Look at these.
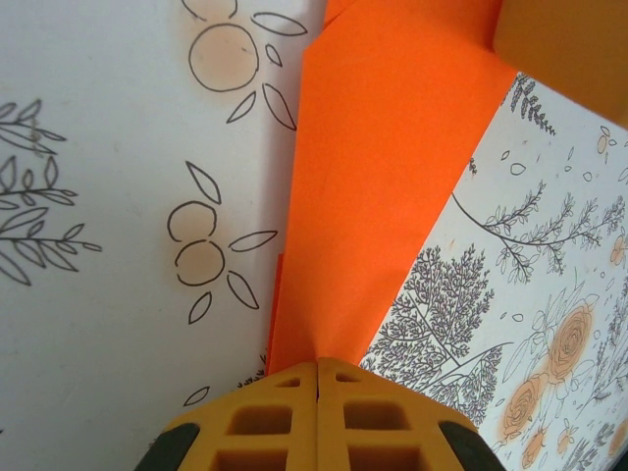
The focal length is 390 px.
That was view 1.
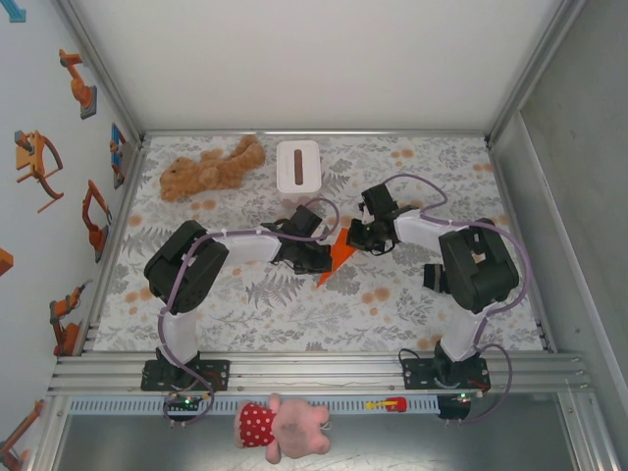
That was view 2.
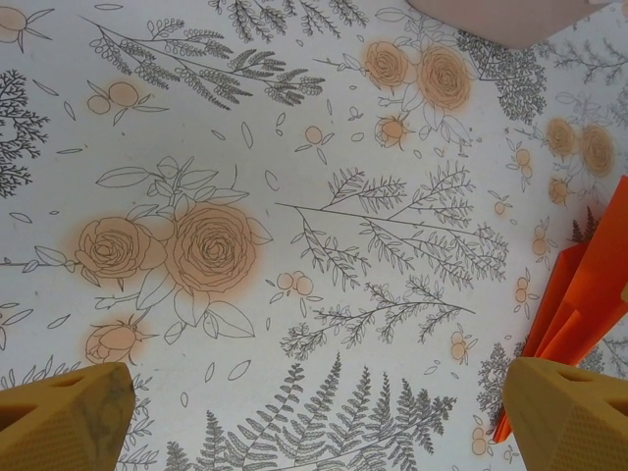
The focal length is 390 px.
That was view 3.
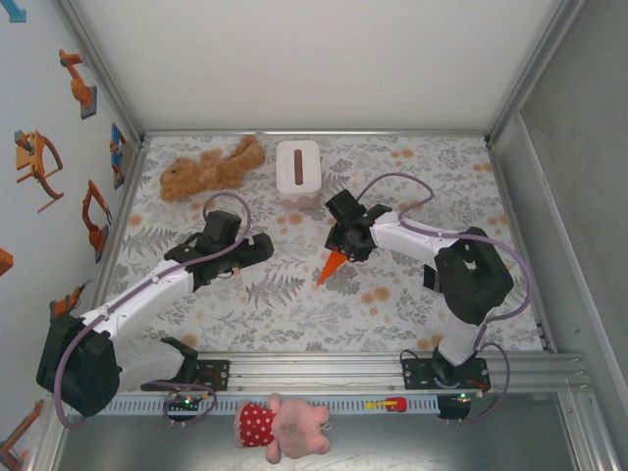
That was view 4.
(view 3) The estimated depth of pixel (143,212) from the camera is 16.8 cm.
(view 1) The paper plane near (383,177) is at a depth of 8.7 cm.
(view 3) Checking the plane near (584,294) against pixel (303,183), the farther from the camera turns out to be the plane near (584,294).
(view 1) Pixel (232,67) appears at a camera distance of 6.8 cm.
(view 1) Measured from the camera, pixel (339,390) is 7.4 cm away.
